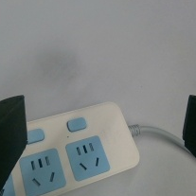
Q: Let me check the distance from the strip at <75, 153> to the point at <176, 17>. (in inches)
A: Around 11.5 in
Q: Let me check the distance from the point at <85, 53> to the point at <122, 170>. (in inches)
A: Around 6.2 in
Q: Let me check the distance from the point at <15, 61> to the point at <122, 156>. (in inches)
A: Around 6.7 in
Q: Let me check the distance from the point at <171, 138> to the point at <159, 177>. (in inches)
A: Around 1.9 in
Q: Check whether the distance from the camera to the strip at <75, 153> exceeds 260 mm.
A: Nope
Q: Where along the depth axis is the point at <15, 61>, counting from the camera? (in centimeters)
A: Around 25.0 cm
